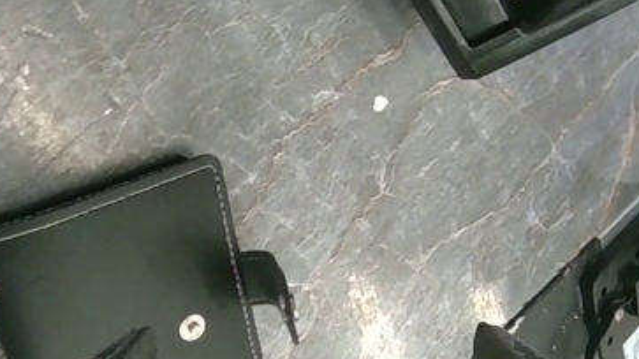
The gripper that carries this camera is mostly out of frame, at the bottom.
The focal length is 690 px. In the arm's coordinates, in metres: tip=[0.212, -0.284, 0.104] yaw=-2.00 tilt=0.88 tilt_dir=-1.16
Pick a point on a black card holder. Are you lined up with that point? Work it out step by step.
Black card holder: at (138, 254)
Spot straight below the gripper: (147, 264)
Error right in the picture ≈ -0.003 m
Error up in the picture ≈ 0.004 m
Picture right, in the arm's axes = (cos(yaw), sin(yaw)) = (cos(-2.00), sin(-2.00)) = (-0.416, -0.909)
Picture up, in the arm's axes = (-sin(yaw), cos(yaw)) = (0.909, -0.416)
Move = error right × picture right + error up × picture up = -0.003 × (-0.416, -0.909) + 0.004 × (0.909, -0.416) = (0.005, 0.001) m
New position = tip + move = (0.212, -0.284) + (0.005, 0.001) = (0.217, -0.283) m
Length of the move = √(0.005² + 0.001²) = 0.005 m
Lined up (within 0.02 m)? 0.005 < 0.02, so yes
